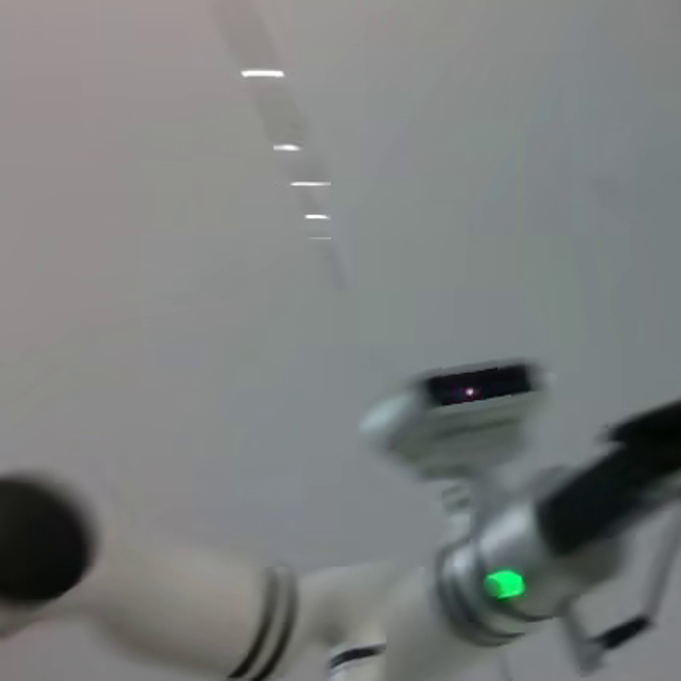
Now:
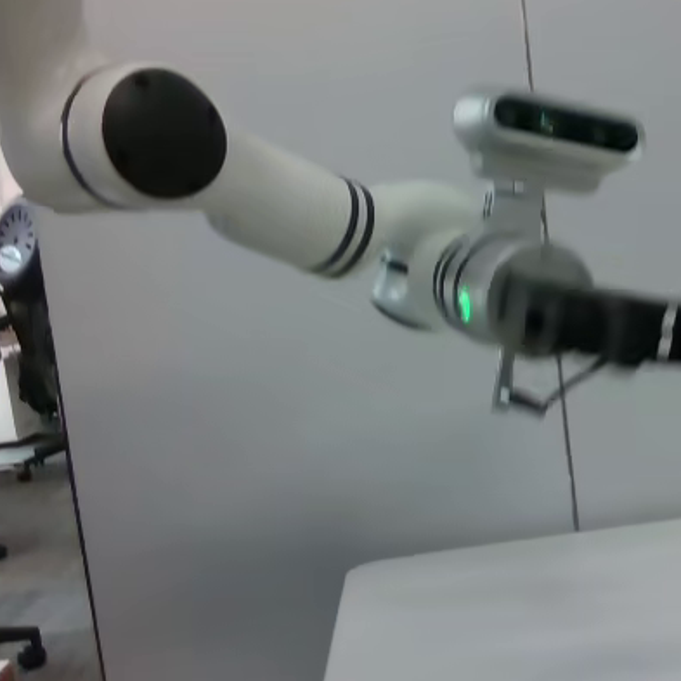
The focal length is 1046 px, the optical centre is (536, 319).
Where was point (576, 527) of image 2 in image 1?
out of view
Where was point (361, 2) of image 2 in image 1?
[212, 306]
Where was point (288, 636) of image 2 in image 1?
out of view
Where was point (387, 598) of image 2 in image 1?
out of view
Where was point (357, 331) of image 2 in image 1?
hidden
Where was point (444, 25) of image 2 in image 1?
[297, 307]
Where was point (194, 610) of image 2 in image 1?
out of view
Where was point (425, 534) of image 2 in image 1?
out of view
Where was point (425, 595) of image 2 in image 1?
out of view
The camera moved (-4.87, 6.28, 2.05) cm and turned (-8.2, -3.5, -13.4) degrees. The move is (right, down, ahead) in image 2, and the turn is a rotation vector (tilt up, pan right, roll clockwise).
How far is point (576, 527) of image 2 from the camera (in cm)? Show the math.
In image 1: out of view, so can't triangulate
Estimated depth ~ 86.3 cm
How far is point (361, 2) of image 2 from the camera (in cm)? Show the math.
In image 1: (212, 306)
Lens distortion: small
With the camera's turn undone = (212, 306) rotated by (8.2, 3.5, 13.4) degrees = (305, 90)
Disparity in y = 90 - 2 = 88 px
Pixels from centre = 90 - 319 = -229 px
Depth = (focal length * move down - pixels from centre * move ahead) / disparity = (1046 * 6.28 - (-229) * 2.05) / 88 = (6568.88 - (-469.45)) / 88 = 7038.33 / 88 = 80.0 cm
